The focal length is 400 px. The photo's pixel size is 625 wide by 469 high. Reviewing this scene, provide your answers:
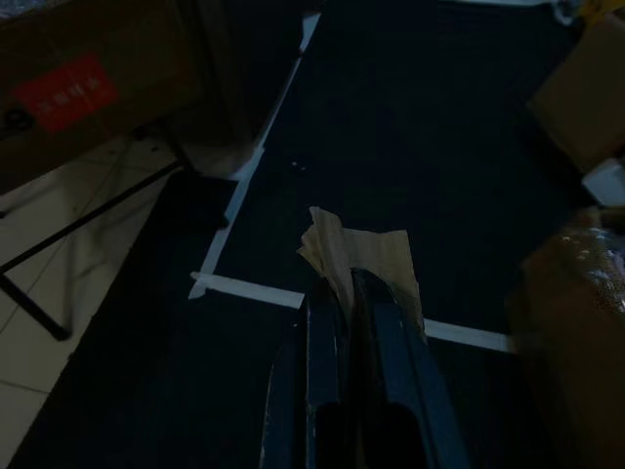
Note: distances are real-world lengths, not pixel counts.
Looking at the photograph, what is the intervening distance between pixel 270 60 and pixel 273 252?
0.52 metres

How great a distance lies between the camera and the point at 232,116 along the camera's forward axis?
0.96 meters

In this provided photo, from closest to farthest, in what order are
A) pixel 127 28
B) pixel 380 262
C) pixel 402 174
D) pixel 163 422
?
pixel 380 262, pixel 127 28, pixel 163 422, pixel 402 174

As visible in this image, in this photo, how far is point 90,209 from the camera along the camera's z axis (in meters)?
0.97

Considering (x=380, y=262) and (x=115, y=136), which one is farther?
(x=115, y=136)

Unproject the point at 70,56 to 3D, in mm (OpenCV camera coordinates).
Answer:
(-266, -188, 440)

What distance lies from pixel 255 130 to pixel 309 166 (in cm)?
17.3

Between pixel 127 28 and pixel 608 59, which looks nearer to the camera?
pixel 127 28

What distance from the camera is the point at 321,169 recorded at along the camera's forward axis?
100.7 cm

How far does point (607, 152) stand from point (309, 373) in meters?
0.99

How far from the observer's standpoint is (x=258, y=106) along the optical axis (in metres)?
1.03

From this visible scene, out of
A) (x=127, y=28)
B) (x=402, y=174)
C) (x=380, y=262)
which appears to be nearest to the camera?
(x=380, y=262)

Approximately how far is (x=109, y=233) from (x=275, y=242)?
39.1 cm

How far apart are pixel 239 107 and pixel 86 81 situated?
49.5 cm

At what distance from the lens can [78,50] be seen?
0.44 meters

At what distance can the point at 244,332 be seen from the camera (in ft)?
2.55

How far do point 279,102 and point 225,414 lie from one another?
0.83 m

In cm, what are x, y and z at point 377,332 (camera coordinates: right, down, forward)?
(1.2, 1.9, 7.3)

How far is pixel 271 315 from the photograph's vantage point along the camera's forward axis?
2.612ft

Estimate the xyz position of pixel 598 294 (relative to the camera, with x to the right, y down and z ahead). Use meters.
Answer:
(0.348, 0.082, 0.490)

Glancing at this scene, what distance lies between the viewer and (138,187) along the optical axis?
80.5 centimetres

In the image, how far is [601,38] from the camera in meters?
0.85

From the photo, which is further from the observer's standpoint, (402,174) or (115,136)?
(402,174)
